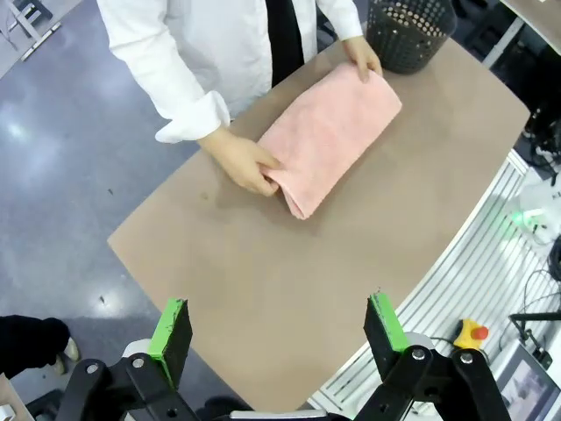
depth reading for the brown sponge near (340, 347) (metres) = Brown sponge not found
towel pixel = (332, 135)
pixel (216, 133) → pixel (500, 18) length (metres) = 3.1
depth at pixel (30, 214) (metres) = 1.7
